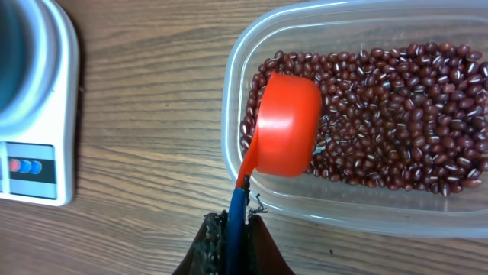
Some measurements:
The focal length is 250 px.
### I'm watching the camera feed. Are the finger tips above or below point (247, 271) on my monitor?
above

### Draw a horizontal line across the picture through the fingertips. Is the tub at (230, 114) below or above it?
above

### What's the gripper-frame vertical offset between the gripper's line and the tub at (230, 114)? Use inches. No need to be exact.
1 in up

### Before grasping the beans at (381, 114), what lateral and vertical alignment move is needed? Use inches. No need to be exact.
4 in right; 1 in up

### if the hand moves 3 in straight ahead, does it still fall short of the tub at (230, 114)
no

